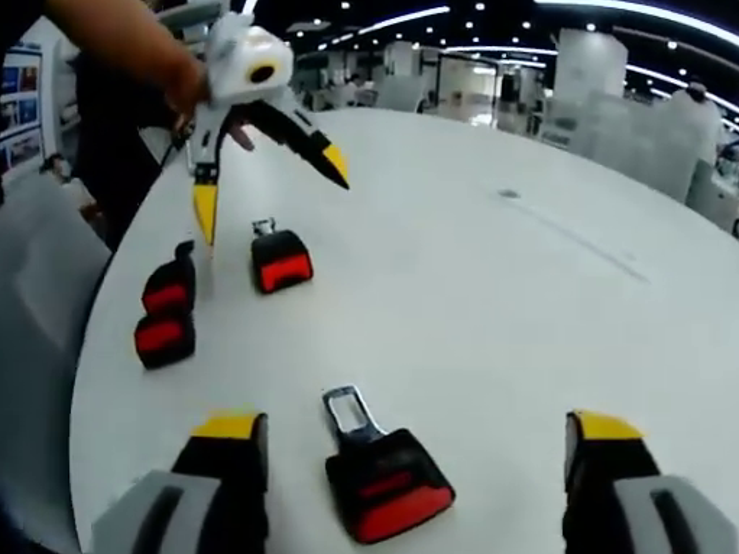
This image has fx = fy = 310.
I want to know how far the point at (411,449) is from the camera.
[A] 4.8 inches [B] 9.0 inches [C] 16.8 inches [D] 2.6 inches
[A] 4.8 inches
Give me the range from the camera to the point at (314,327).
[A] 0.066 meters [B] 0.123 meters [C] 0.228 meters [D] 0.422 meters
[C] 0.228 meters
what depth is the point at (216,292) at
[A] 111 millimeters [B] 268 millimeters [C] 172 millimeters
[B] 268 millimeters
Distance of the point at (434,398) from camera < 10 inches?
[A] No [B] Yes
[B] Yes
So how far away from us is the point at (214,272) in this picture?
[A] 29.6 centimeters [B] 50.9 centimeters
[A] 29.6 centimeters
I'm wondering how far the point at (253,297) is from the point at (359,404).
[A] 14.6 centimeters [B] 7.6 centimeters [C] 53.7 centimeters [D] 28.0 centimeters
[A] 14.6 centimeters
